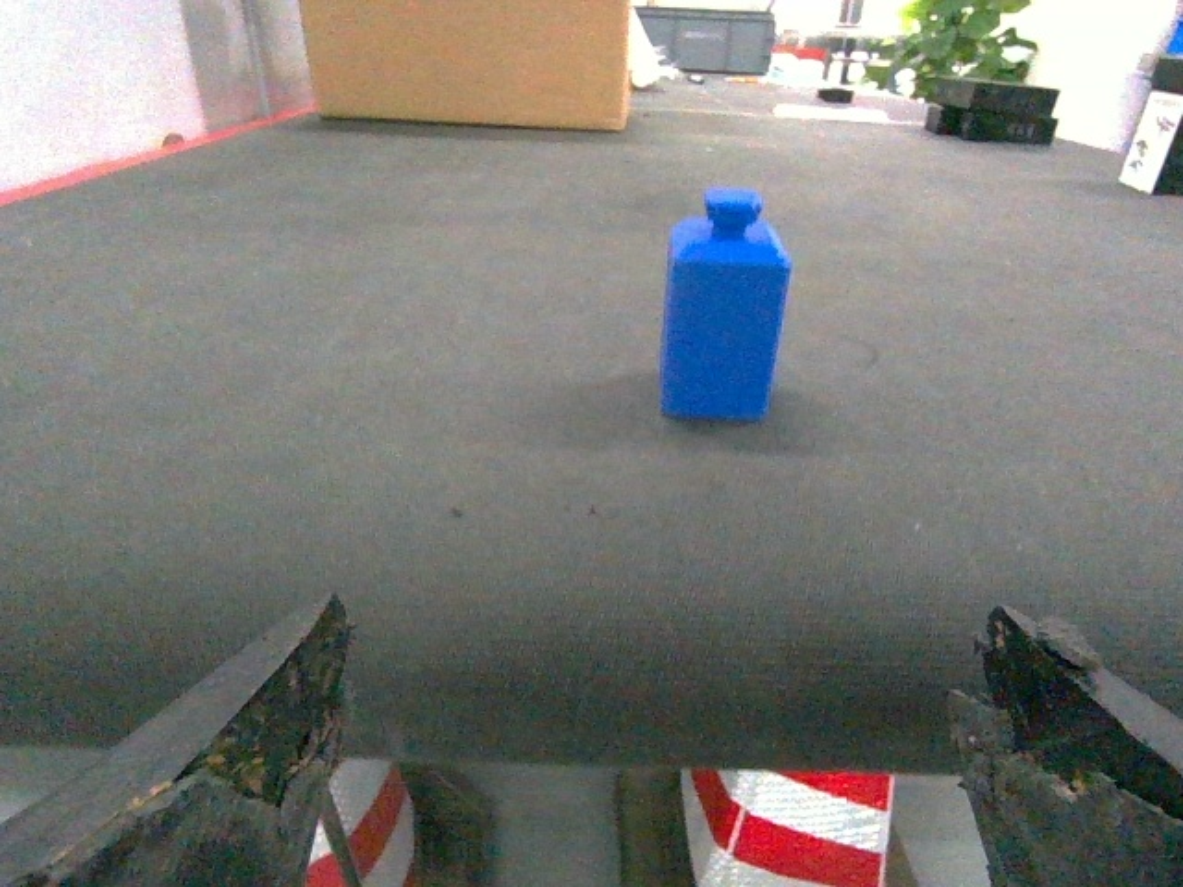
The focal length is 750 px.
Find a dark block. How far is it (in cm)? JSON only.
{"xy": [1017, 100], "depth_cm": 115.4}
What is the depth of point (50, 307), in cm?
41.8
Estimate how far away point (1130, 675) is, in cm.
23.3
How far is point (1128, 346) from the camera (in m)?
0.422
